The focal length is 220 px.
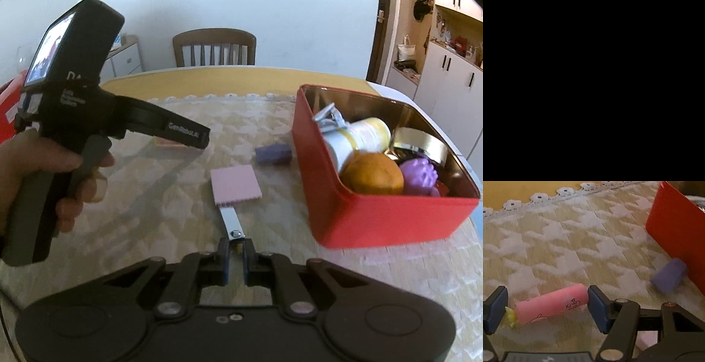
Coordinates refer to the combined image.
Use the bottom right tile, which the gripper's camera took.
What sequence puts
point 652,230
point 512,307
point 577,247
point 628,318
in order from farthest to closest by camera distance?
1. point 652,230
2. point 577,247
3. point 512,307
4. point 628,318

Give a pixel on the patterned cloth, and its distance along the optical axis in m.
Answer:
[491, 248], 0.193 m

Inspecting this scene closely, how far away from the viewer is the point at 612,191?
286 mm

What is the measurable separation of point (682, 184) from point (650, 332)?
17.0cm

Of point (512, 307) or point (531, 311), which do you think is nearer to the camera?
point (531, 311)

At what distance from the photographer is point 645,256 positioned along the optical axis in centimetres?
22.1

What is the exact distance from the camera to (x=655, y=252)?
0.23 metres

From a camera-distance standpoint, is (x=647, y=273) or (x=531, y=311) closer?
(x=531, y=311)

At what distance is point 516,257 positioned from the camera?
0.19m

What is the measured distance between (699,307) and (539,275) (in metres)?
0.15

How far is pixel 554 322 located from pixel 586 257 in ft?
0.23

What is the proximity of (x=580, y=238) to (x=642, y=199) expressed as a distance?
12.3cm

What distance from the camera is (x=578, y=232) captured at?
8.89 inches

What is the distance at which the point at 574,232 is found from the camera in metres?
0.23

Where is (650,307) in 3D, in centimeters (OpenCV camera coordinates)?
(4.9, 3.1, 18.4)

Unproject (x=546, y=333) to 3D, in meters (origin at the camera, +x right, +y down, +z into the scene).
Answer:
(-0.033, 0.046, 0.155)

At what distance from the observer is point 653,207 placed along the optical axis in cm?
22.7

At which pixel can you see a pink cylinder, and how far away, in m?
(552, 304), 0.144 m

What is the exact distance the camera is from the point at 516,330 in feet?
0.50
